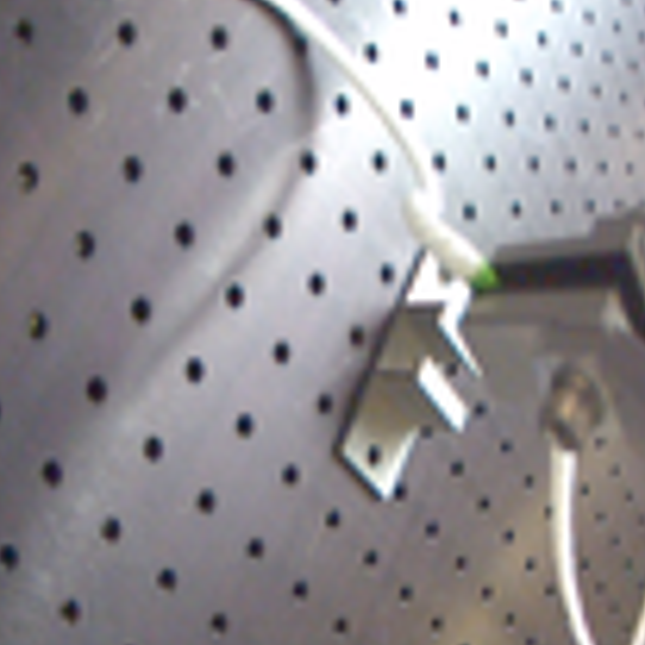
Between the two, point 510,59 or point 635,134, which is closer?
point 510,59

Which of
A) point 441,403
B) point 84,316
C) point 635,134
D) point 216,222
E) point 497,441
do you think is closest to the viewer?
point 84,316

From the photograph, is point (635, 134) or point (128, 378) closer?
point (128, 378)

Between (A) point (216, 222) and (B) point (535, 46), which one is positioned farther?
(B) point (535, 46)

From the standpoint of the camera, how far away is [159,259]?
214mm

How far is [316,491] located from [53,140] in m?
0.14

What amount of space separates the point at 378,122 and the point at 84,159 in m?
0.12

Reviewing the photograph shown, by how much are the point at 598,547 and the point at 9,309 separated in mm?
334

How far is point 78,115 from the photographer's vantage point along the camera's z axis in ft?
0.65

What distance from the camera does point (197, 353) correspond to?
221 millimetres

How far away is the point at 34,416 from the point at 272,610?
104 mm

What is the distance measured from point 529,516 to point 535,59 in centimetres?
18.2

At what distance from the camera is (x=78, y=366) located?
19.8cm

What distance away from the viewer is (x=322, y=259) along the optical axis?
0.25 m

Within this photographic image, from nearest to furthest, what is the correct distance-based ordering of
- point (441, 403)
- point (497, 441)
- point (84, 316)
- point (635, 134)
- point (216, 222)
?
1. point (84, 316)
2. point (216, 222)
3. point (441, 403)
4. point (497, 441)
5. point (635, 134)

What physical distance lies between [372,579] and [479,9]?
206 millimetres

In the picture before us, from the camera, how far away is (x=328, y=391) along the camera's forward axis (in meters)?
0.25

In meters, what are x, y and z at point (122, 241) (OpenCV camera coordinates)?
(-0.065, -0.020, 0.206)

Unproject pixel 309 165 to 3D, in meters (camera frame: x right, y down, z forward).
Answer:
(-0.005, -0.046, 0.254)

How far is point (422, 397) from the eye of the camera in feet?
0.82

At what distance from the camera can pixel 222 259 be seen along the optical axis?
22.7 centimetres

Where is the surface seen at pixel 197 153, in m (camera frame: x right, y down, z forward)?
(-0.043, -0.043, 0.221)

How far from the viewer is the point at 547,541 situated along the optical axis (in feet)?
1.10
